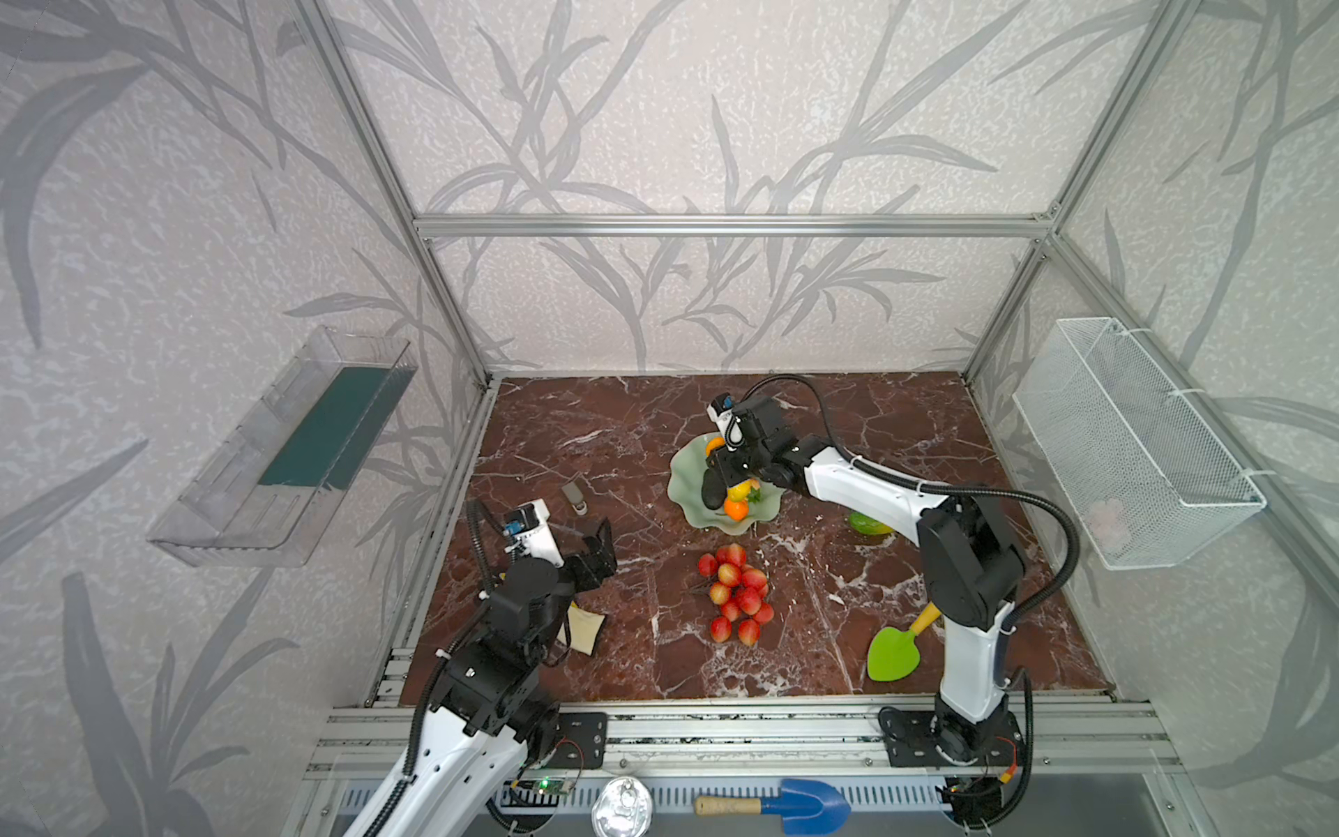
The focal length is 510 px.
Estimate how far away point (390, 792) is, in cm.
47.0
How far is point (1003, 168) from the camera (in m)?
0.909
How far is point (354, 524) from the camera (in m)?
0.842
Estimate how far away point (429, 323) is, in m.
1.061
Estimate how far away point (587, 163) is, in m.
0.895
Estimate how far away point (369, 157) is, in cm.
84.2
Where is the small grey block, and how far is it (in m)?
(575, 496), 0.986 m
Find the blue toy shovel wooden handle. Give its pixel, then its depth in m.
(803, 808), 0.706 m
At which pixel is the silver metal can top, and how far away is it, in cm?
(622, 805), 66.1 cm
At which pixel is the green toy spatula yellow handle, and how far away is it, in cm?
(893, 655), 83.4 cm
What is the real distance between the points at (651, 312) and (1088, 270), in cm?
82.6
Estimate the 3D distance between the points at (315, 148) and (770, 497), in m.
0.913
